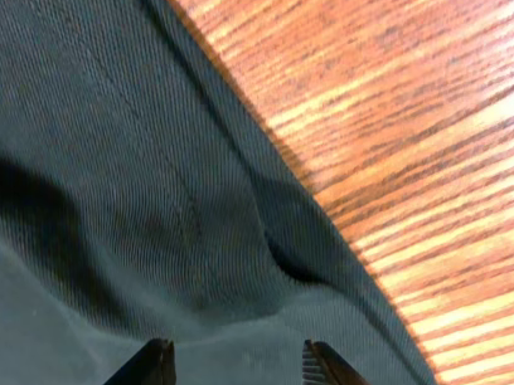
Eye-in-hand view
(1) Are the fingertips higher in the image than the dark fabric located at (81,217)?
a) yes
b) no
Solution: b
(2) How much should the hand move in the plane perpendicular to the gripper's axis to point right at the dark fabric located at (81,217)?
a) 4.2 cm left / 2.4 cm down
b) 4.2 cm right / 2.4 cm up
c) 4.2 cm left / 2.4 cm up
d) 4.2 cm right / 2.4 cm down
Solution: c
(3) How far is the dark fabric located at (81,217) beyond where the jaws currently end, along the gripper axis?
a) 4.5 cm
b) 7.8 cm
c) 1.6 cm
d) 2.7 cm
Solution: d
